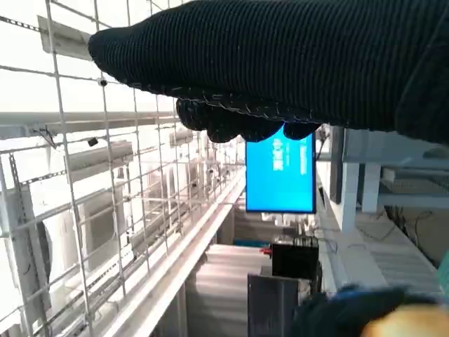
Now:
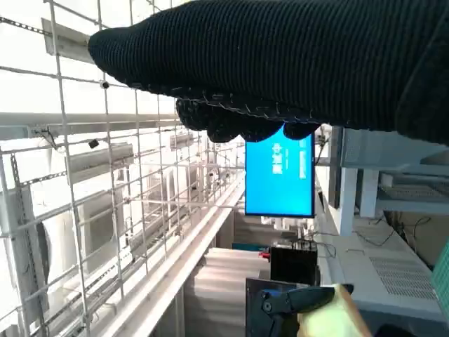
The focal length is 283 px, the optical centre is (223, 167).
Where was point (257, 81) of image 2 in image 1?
on the gripper
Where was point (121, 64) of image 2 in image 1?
on the gripper
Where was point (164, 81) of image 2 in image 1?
on the gripper
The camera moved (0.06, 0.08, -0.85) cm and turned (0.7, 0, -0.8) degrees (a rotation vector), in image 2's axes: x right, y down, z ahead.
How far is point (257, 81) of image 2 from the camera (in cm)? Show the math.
In image 1: it moves with the camera, so can't triangulate
Depth ~ 6.0 cm
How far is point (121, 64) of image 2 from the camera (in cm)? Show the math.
In image 1: it moves with the camera, so can't triangulate
Depth ~ 7.0 cm
